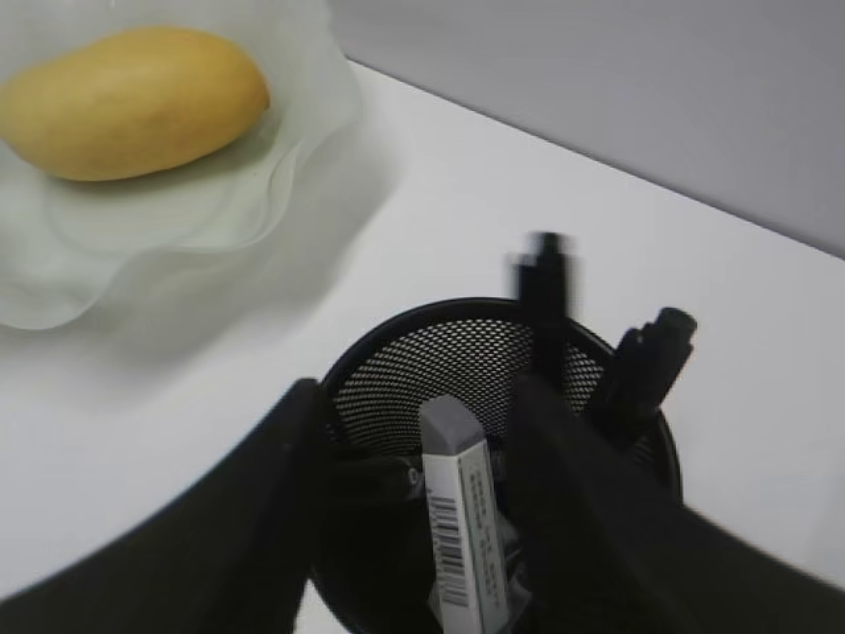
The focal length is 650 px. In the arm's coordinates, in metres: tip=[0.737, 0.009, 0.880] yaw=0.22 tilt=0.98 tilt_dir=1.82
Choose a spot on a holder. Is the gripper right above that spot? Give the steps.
Holder: pixel (396, 330)
Going straight down, the gripper lands at: (426, 544)
Error right in the picture ≈ -0.006 m
Error up in the picture ≈ 0.035 m
Picture right, in the arm's axes = (cos(yaw), sin(yaw)) = (cos(0.22), sin(0.22)) = (0.976, 0.218)
Picture up, in the arm's axes = (-sin(yaw), cos(yaw)) = (-0.218, 0.976)
Move = error right × picture right + error up × picture up = -0.006 × (0.976, 0.218) + 0.035 × (-0.218, 0.976) = (-0.013, 0.033) m
New position = tip + move = (0.737, 0.009) + (-0.013, 0.033) = (0.724, 0.042) m
Distance to move = √((-0.013)² + 0.033²) = 0.035 m
Lined up (within 0.02 m)? 0.035 ≥ 0.02, so no
